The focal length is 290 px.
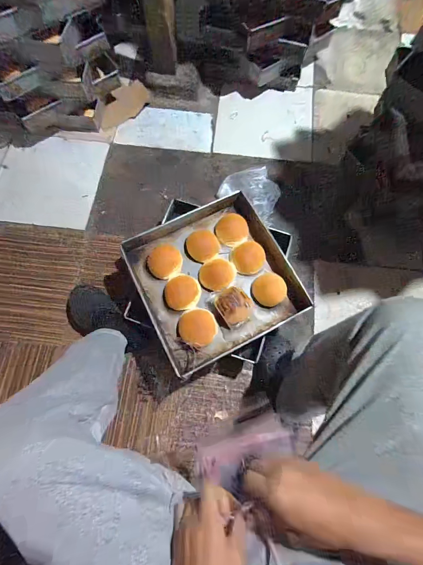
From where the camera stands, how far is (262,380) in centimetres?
86.8

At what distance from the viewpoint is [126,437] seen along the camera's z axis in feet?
2.797

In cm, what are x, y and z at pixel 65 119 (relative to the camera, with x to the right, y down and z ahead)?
(-60.3, -67.7, 118.6)

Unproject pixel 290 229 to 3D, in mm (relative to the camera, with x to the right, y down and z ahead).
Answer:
(291, -193, 1048)

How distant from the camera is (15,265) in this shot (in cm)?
102.8

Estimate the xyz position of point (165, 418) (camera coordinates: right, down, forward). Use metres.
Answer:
(-0.140, 0.412, 0.865)

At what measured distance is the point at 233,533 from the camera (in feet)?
1.222

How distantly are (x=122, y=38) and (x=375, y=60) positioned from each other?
3.676 ft

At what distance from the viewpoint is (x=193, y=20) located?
1.140 m

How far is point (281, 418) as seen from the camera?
70.9 centimetres

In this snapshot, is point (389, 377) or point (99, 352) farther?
point (99, 352)

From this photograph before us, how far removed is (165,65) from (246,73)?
34.7cm

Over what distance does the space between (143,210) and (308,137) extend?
737 mm

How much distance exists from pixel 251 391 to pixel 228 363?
0.346ft

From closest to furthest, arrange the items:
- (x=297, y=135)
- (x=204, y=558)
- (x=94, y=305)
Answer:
(x=204, y=558) < (x=94, y=305) < (x=297, y=135)

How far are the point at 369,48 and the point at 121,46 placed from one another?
1.135m

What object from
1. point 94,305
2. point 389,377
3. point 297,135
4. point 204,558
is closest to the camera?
point 204,558

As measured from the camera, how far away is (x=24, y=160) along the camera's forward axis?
1.176 m

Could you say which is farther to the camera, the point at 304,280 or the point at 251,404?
the point at 304,280

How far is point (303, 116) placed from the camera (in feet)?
3.994

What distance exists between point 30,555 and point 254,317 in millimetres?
642

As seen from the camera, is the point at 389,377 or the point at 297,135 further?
the point at 297,135

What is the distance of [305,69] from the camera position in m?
1.309
